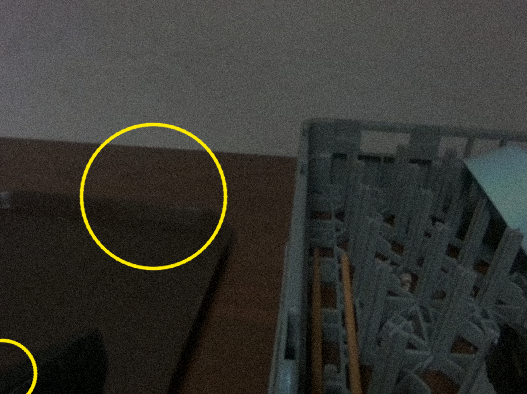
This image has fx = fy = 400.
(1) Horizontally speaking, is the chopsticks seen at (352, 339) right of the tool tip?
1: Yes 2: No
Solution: 1: Yes
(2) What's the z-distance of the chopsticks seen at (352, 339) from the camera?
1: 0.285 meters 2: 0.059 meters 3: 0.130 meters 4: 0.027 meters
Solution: 1: 0.285 meters
